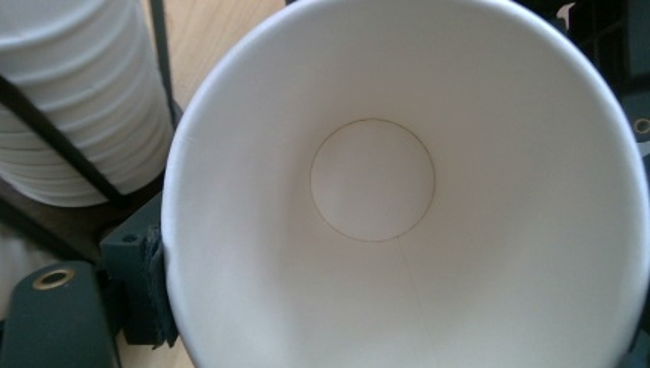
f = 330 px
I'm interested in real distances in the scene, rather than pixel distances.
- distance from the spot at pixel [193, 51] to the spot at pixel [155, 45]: 3.8 inches
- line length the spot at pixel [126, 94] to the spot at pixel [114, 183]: 2.2 inches
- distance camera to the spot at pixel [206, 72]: 9.9 inches
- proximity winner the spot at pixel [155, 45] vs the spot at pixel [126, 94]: The spot at pixel [126, 94]
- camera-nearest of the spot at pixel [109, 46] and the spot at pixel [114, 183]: The spot at pixel [109, 46]
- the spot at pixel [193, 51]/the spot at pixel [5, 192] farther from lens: The spot at pixel [193, 51]
